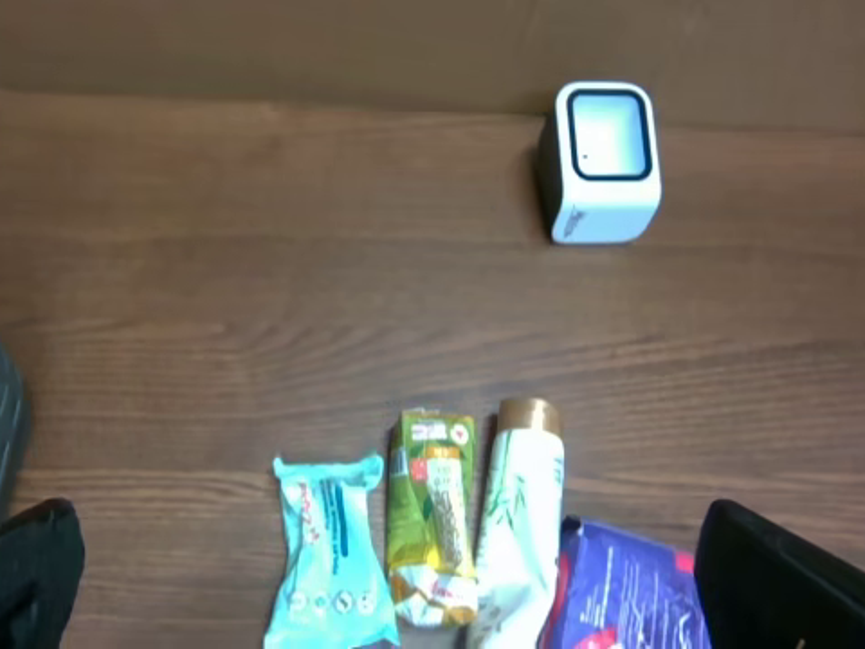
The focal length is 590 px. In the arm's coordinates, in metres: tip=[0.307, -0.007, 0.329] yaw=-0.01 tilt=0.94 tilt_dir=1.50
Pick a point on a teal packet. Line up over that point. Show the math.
Teal packet: at (332, 575)
Going straight down, the gripper lands at: (332, 607)
Error right in the image ~ -0.001 m
Error up in the image ~ 0.019 m
Image right, in the arm's axes = (cos(yaw), sin(yaw)) = (cos(-0.01), sin(-0.01)) = (1.000, -0.010)
Image up, in the arm's axes = (-sin(yaw), cos(yaw)) = (0.010, 1.000)
Move = error right * image right + error up * image up = -0.001 * (1.000, -0.010) + 0.019 * (0.010, 1.000) = (-0.001, 0.019) m
Goal = tip + move = (0.307, -0.007) + (-0.001, 0.019) = (0.306, 0.012) m
Distance to move = sqrt((-0.001)**2 + 0.019**2) = 0.019 m
Lined up already (within 0.02 m)? 0.019 < 0.02, so yes
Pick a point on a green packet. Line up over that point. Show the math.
Green packet: at (429, 514)
Going straight down, the gripper lands at: (332, 607)
Error right in the image ~ 0.060 m
Error up in the image ~ 0.056 m
Image right, in the arm's axes = (cos(yaw), sin(yaw)) = (cos(-0.01), sin(-0.01)) = (1.000, -0.010)
Image up, in the arm's axes = (-sin(yaw), cos(yaw)) = (0.010, 1.000)
Move = error right * image right + error up * image up = 0.060 * (1.000, -0.010) + 0.056 * (0.010, 1.000) = (0.061, 0.055) m
Goal = tip + move = (0.307, -0.007) + (0.061, 0.055) = (0.368, 0.048) m
Distance to move = sqrt(0.061**2 + 0.055**2) = 0.082 m
Lined up already (within 0.02 m)? 0.082 >= 0.02, so no
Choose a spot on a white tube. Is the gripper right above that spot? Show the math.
White tube: at (516, 514)
Going straight down, the gripper lands at: (332, 607)
Error right in the image ~ 0.118 m
Error up in the image ~ 0.056 m
Image right, in the arm's axes = (cos(yaw), sin(yaw)) = (cos(-0.01), sin(-0.01)) = (1.000, -0.010)
Image up, in the arm's axes = (-sin(yaw), cos(yaw)) = (0.010, 1.000)
Move = error right * image right + error up * image up = 0.118 * (1.000, -0.010) + 0.056 * (0.010, 1.000) = (0.119, 0.055) m
Goal = tip + move = (0.307, -0.007) + (0.119, 0.055) = (0.426, 0.048) m
Distance to move = sqrt(0.119**2 + 0.055**2) = 0.131 m
Lined up (within 0.02 m)? 0.131 >= 0.02, so no
